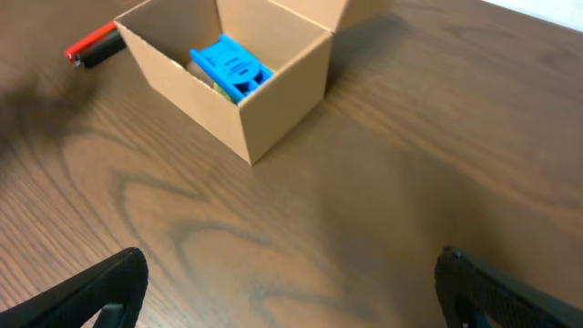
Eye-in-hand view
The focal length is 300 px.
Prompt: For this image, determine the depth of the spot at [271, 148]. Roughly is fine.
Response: Approx. 0.35 m

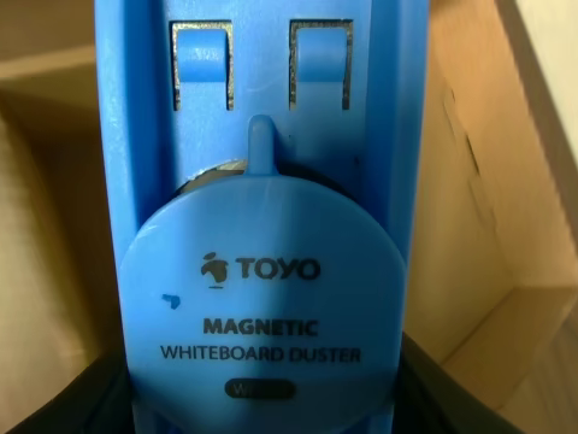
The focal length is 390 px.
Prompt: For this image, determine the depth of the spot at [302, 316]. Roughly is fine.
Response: Approx. 0.07 m

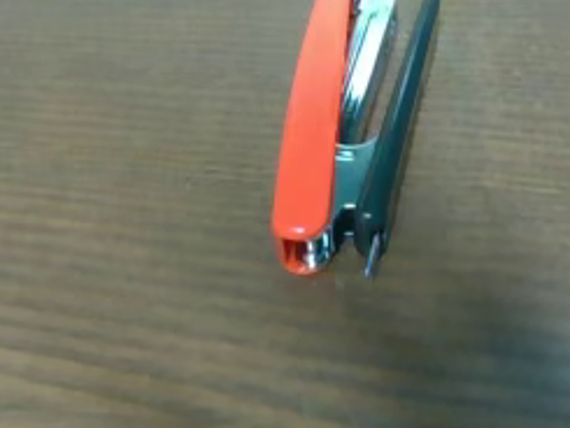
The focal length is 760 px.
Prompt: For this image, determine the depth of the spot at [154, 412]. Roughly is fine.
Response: Approx. 0.19 m

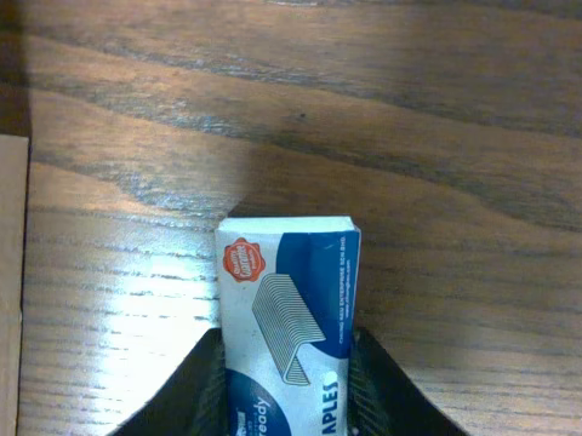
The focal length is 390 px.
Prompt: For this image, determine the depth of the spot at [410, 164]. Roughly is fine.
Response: Approx. 0.09 m

